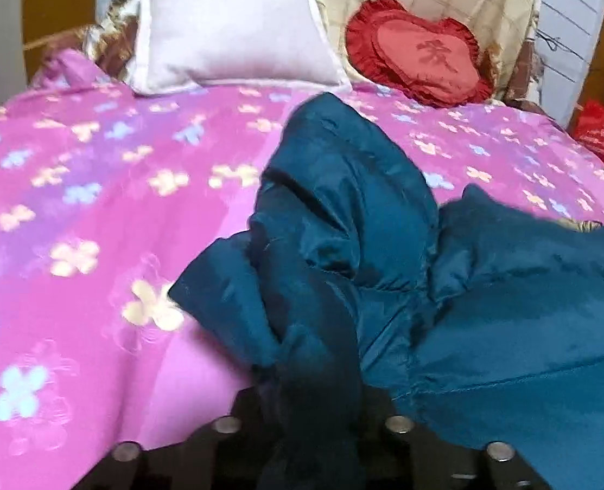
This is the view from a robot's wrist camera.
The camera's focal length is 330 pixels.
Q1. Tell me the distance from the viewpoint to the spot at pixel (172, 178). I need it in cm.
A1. 28.3 centimetres from the camera.

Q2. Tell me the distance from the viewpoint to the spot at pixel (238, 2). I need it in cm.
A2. 54.6 centimetres from the camera.

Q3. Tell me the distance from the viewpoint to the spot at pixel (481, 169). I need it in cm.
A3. 41.0 centimetres from the camera.

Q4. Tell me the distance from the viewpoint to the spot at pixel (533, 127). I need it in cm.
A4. 72.6 centimetres from the camera.

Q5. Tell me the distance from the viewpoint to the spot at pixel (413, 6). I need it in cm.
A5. 77.4 centimetres from the camera.

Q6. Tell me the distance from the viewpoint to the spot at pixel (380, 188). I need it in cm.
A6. 16.8 centimetres from the camera.

